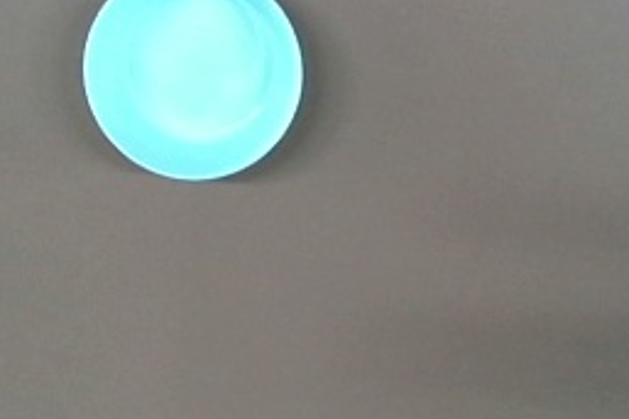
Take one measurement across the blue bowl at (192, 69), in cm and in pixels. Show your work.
True size: about 12.2 cm
Opposite edges: (84, 71), (302, 71)
Size in the image = 302 - 84 = 218 px
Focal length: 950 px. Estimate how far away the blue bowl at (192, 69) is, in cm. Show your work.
Distance = focal length * true size / size in the image = 950 * 12.2 / 218 = 53.2 cm
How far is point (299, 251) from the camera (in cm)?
58.2
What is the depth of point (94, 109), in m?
0.528
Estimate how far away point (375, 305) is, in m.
0.588
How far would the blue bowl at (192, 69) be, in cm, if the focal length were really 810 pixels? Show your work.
Distance = focal length * true size / size in the image = 810 * 12.2 / 218 = 45.3 cm
